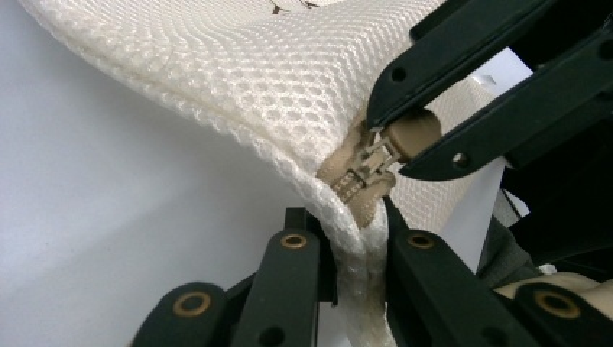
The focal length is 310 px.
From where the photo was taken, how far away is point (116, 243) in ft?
0.311

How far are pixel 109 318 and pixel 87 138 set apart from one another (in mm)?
59

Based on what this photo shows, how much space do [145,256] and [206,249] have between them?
1.9 cm

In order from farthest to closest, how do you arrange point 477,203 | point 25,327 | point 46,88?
point 477,203, point 46,88, point 25,327

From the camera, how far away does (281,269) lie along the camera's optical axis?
0.061 meters

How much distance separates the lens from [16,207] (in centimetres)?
8.7

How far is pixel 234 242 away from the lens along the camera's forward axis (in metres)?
0.114

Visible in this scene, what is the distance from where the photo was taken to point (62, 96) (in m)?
0.107

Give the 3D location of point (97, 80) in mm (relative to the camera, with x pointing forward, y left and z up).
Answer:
(117, 79, 35)

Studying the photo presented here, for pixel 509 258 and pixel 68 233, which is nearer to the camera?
pixel 68 233

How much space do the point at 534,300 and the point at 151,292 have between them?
96mm

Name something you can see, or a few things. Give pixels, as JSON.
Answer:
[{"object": "bag", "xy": [239, 80]}]

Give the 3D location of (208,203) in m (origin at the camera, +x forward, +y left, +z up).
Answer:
(0.116, 0.036, -0.011)

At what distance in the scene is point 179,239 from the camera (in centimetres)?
10.4

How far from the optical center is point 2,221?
0.274ft

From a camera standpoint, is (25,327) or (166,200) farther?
(166,200)

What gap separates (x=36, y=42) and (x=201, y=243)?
94 mm

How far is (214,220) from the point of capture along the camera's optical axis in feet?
0.373
